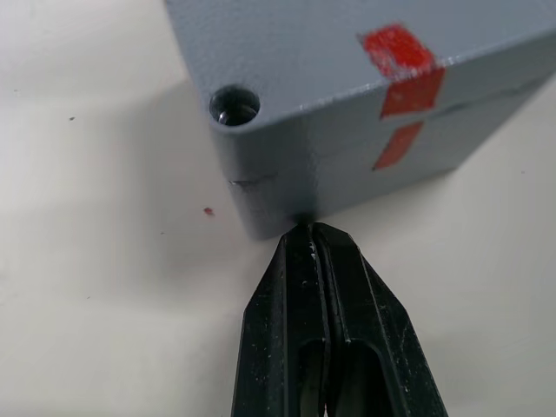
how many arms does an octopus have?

Eight

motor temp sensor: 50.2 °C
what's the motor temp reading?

50.2 °C

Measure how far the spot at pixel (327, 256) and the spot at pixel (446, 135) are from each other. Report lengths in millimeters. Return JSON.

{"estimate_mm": 40}

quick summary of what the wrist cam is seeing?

Black gripper fingers are right by the corner of a grey box with red marks on its side and top, sitting on a whitish surface.

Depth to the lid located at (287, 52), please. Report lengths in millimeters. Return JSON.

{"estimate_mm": 60}

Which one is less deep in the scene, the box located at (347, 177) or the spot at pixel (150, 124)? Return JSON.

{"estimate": "box located at (347, 177)"}

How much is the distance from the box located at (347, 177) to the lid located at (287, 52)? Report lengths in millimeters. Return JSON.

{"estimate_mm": 33}

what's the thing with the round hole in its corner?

It looks like a grey enclosure or box with a screw hole in the corner.

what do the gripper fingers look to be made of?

Black plastic, by the look of it

